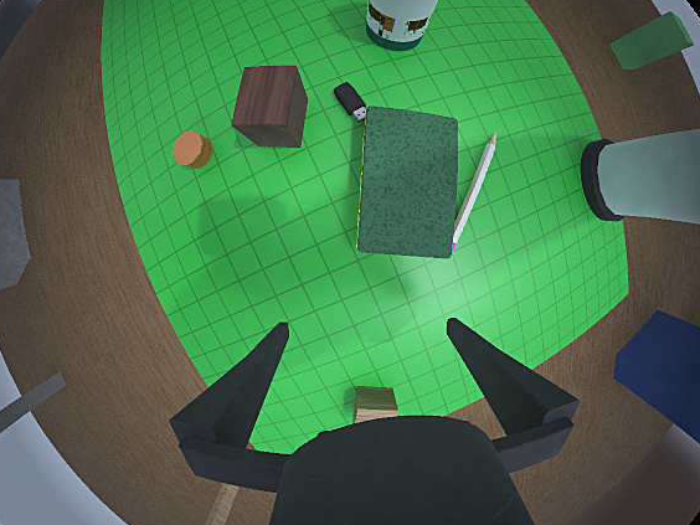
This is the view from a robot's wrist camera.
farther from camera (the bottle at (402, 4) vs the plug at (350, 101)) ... The plug
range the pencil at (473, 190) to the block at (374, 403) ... 7.5 inches
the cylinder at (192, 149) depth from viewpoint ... 6.8 inches
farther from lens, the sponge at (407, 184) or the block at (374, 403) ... The block
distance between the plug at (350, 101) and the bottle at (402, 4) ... 3.4 inches
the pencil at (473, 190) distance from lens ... 7.6 inches
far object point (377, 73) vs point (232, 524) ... Point (232, 524)
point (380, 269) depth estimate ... 8.3 inches
